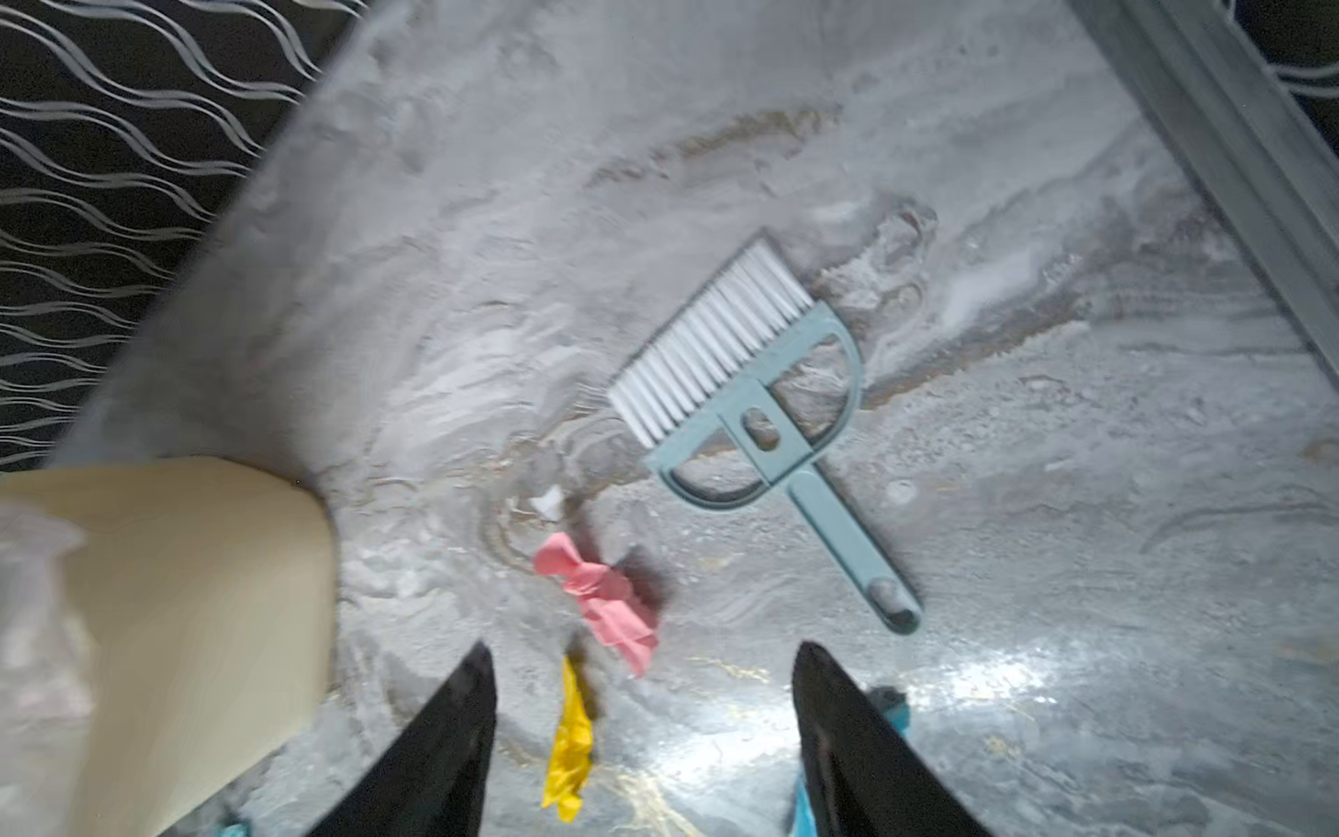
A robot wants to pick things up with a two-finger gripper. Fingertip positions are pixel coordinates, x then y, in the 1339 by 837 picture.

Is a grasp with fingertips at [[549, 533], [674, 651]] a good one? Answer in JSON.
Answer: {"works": true}

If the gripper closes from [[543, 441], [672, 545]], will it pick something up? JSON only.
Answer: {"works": false, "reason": "misses"}

